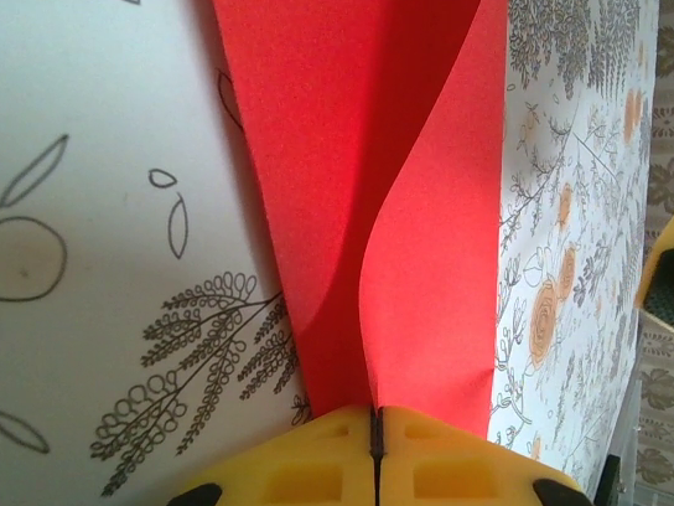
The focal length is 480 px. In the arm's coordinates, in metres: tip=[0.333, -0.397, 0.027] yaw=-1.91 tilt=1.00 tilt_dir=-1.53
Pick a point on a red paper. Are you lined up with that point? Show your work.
Red paper: pixel (367, 56)
Spot straight below the gripper: (340, 417)
Error right in the picture ≈ 0.003 m
Error up in the picture ≈ 0.070 m
Picture right, in the arm's axes = (cos(yaw), sin(yaw)) = (cos(-1.91), sin(-1.91)) = (-0.333, -0.943)
Picture up, in the arm's axes = (-sin(yaw), cos(yaw)) = (0.943, -0.333)
Move = error right × picture right + error up × picture up = 0.003 × (-0.333, -0.943) + 0.070 × (0.943, -0.333) = (0.065, -0.026) m
Goal = tip + move = (0.333, -0.397) + (0.065, -0.026) = (0.398, -0.423) m
Distance to move = √(0.065² + (-0.026)²) = 0.070 m
Lined up (within 0.02 m)? 0.070 ≥ 0.02, so no
